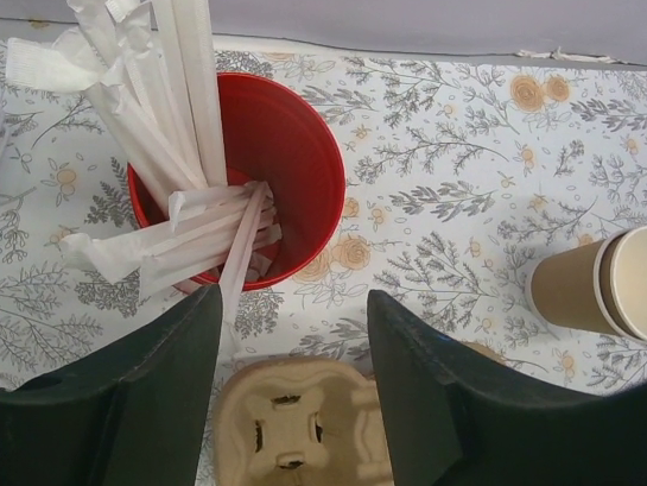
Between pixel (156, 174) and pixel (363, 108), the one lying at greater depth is pixel (363, 108).
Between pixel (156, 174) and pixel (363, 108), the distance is 25.7 centimetres.
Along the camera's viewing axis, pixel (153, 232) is 17.7 centimetres out.
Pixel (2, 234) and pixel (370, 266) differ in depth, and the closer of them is pixel (2, 234).
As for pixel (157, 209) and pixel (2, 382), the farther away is pixel (2, 382).
